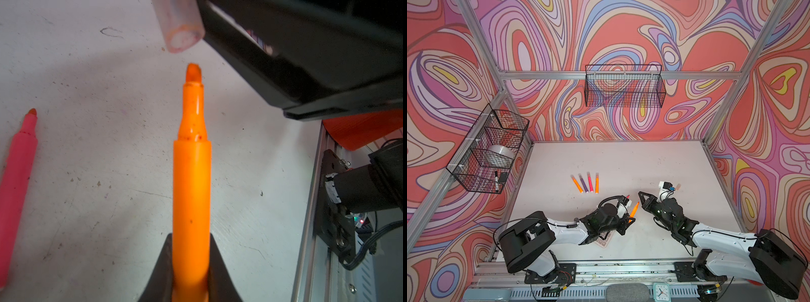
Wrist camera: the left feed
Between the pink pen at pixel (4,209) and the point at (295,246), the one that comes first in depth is the pink pen at pixel (4,209).
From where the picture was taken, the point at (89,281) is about 0.11 meters away.
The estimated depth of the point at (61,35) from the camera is 0.18 meters.
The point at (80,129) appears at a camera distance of 0.15 meters.
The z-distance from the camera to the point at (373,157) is 0.25 meters.
